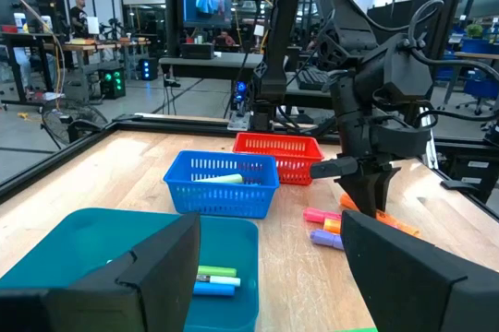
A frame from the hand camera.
- gap between jaw tips and the blue marker?
[A] 20 cm
[B] 12 cm
- A
- How far forward until the jaws are level with the teal bin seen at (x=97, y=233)?
[A] 17 cm
[B] 3 cm
[C] 10 cm
[D] 6 cm
- A
- My fingers vs the teal bin: how far apart, left to right?
[A] 16 cm right
[B] 16 cm left
- B
- How far do you have to raise or lower the gripper, in its own frame, to point straight at the teal bin?
[A] 11 cm down
[B] 11 cm up
- A
